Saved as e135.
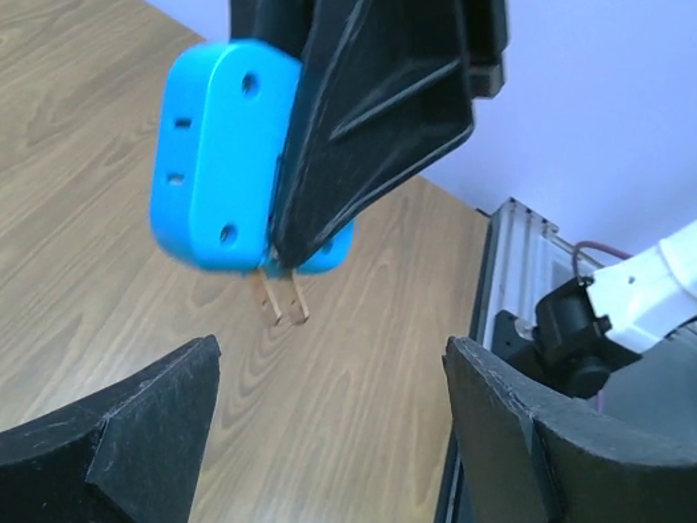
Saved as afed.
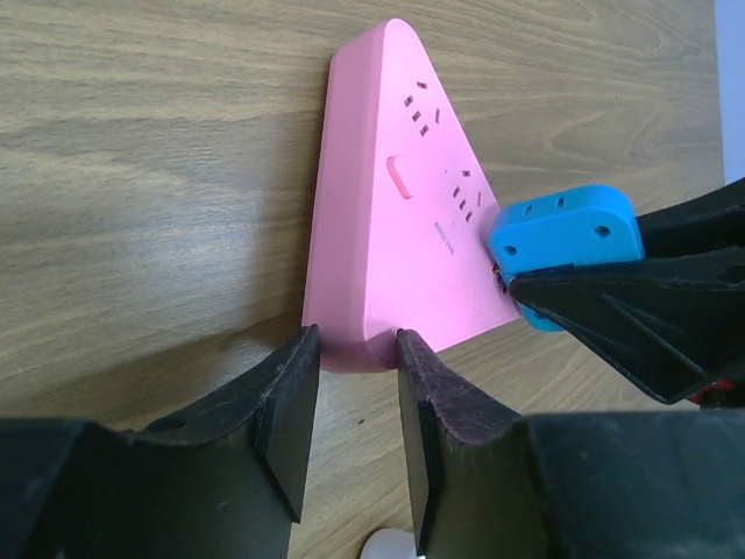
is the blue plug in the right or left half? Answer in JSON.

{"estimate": "right"}

